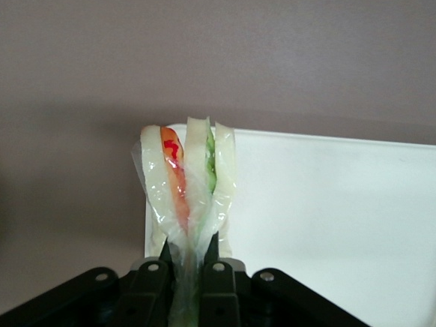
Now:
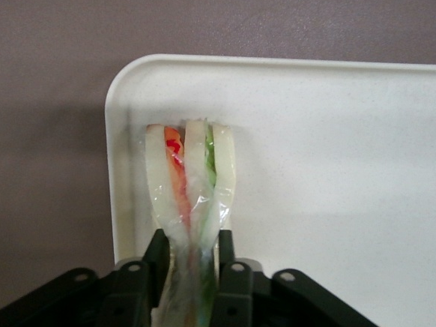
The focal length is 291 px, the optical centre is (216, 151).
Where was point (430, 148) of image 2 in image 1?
[335, 182]
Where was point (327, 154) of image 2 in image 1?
[273, 183]
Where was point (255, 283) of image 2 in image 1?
on the gripper
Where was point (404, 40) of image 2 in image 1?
[319, 121]
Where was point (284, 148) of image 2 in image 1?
[248, 178]
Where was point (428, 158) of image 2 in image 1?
[334, 188]
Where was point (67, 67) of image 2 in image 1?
[126, 126]
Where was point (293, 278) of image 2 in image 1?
on the gripper
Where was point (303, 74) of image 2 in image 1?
[261, 137]
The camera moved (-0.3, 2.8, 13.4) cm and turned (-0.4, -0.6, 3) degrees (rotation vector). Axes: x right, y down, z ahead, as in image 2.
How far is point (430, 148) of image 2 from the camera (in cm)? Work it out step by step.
Same point in image 1: (335, 182)
Lens distortion: small
With the camera's turn undone = (335, 182) rotated by (0.4, 0.6, -3) degrees = (340, 174)
Disparity in x = 340 - 430 = -90 px
Pixels from centre = 340 - 216 = 124 px
Depth = (focal length · move right - pixels from centre · move ahead) / disparity = (291 · (-0.3) - 124 · 13.4) / (-90) = (-87.3 - 1661.6) / (-90) = -1748.9 / (-90) = 19.4 cm
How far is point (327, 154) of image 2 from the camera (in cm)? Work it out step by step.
Same point in image 1: (273, 183)
Lens distortion: small
With the camera's turn undone = (273, 183) rotated by (0.4, 0.6, -3) degrees = (278, 178)
Disparity in x = 278 - 327 = -49 px
Pixels from centre = 278 - 216 = 62 px
Depth = (focal length · move right - pixels from centre · move ahead) / disparity = (291 · (-0.3) - 62 · 13.4) / (-49) = (-87.3 - 830.8) / (-49) = -918.1 / (-49) = 18.7 cm
